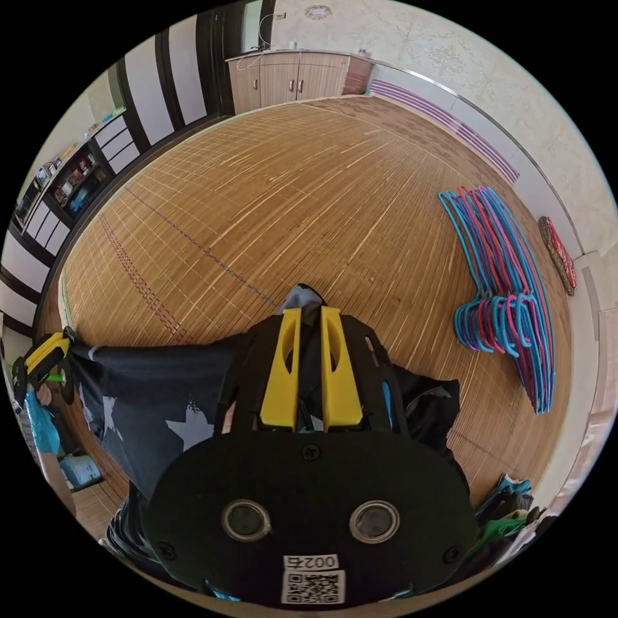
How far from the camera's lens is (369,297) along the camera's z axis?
0.288 m

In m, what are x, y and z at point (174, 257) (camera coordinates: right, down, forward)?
(-0.258, -0.107, 0.275)

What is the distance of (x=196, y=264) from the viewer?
0.906 ft

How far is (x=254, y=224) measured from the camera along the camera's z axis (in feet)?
1.014

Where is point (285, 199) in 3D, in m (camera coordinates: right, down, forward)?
(-0.054, -0.243, 0.335)

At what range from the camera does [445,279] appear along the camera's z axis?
322 millimetres

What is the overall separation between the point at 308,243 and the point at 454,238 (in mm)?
402

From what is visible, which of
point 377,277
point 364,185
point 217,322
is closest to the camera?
point 217,322

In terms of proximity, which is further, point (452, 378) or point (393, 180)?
point (393, 180)

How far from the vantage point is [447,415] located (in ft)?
0.630

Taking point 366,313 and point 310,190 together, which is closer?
point 366,313

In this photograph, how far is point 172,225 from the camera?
0.965ft

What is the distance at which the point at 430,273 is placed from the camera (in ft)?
1.051

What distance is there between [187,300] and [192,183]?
1.116ft

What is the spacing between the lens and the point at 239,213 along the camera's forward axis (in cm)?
31.4

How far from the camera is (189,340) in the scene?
0.796 feet

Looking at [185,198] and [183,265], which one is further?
[185,198]

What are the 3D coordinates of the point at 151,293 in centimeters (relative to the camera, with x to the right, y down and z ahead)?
(-29.0, -3.8, 25.2)

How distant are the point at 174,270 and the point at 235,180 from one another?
0.261 meters

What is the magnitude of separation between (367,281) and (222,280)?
9.56 inches

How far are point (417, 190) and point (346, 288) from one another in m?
0.429

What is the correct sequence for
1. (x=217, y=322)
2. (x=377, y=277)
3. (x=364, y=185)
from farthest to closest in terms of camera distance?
(x=364, y=185), (x=377, y=277), (x=217, y=322)

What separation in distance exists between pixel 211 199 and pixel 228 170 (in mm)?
126
